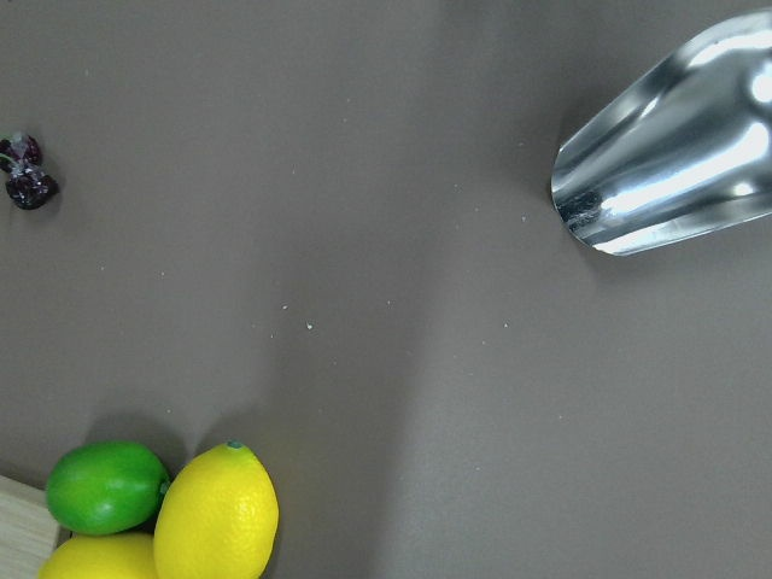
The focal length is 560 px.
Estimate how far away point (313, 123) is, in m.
0.339
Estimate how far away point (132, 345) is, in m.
0.360
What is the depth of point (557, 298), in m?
0.324
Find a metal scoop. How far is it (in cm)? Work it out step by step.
Location: (674, 158)
Edges: (651, 68), (699, 235)
Apparent size = √((699 − 651)² + (235 − 68)²) = 174 px
Actual size ≈ 9.3 cm
Distance = focal length × actual size / apparent size = 560 × 9.3 / 174 = 29.9 cm
